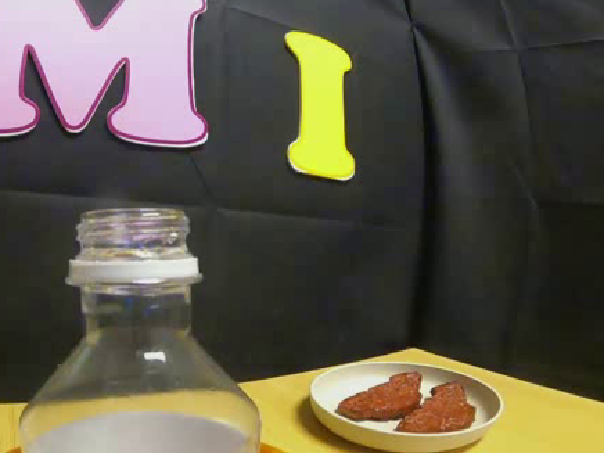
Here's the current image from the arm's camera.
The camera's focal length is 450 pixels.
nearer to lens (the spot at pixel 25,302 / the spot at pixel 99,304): the spot at pixel 99,304
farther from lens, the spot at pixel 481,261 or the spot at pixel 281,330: the spot at pixel 481,261
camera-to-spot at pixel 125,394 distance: 87 millimeters
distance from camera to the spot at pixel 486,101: 1009 millimeters
